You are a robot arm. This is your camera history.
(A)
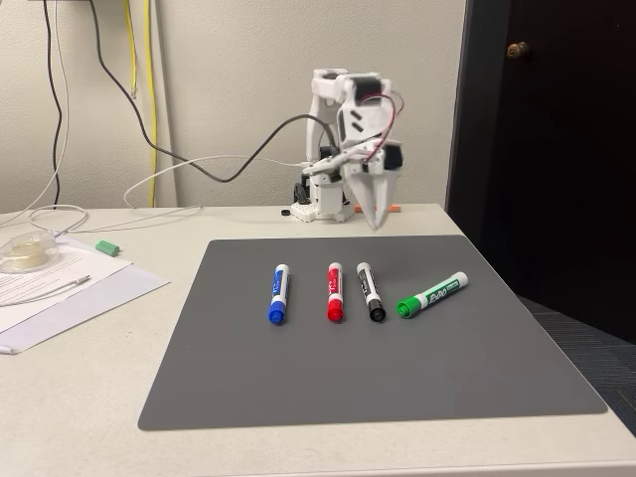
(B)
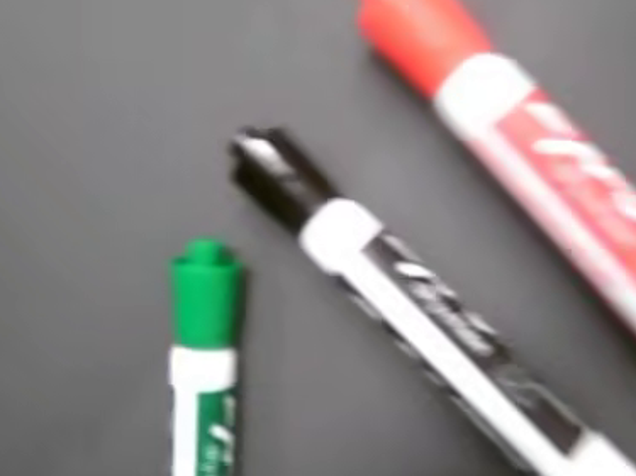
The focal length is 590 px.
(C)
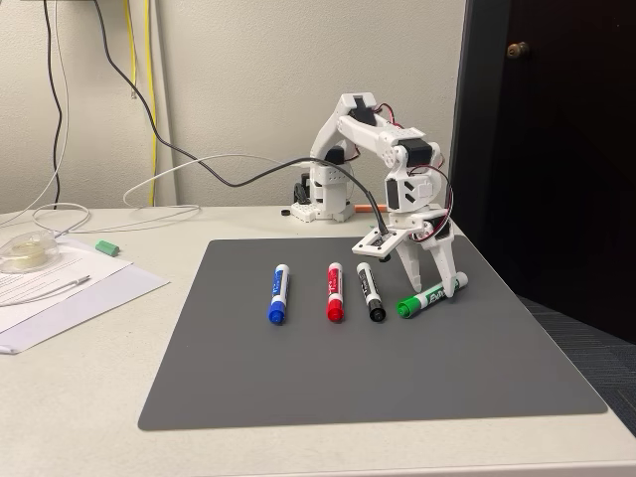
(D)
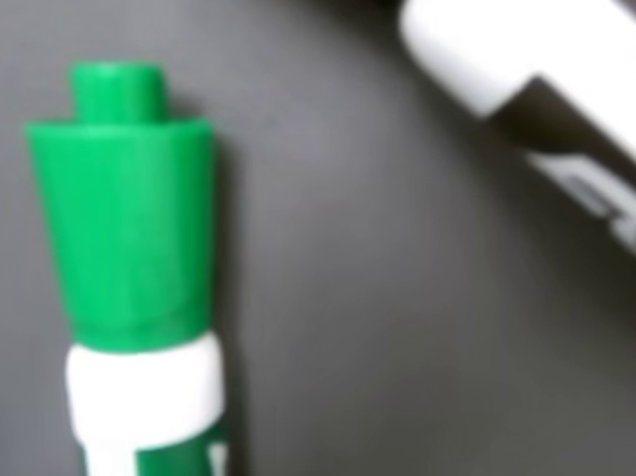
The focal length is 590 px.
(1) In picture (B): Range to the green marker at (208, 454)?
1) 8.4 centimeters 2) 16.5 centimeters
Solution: 2) 16.5 centimeters
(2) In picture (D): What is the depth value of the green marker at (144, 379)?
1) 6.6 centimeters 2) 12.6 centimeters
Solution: 1) 6.6 centimeters
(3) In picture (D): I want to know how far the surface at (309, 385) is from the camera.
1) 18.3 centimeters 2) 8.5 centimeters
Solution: 2) 8.5 centimeters
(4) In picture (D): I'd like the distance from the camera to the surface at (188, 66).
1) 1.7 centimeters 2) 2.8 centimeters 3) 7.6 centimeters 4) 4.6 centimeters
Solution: 3) 7.6 centimeters
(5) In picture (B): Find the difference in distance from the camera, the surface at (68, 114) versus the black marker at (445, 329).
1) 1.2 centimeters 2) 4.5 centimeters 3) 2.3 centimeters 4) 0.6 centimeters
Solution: 2) 4.5 centimeters
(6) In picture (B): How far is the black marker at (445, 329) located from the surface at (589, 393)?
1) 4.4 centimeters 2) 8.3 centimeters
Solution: 1) 4.4 centimeters
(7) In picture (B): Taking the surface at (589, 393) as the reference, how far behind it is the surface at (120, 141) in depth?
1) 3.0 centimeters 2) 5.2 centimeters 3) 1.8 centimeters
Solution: 1) 3.0 centimeters
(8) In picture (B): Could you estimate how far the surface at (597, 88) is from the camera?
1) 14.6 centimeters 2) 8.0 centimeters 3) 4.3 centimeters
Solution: 1) 14.6 centimeters
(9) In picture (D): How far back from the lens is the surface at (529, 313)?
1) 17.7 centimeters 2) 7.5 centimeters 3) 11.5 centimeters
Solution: 2) 7.5 centimeters
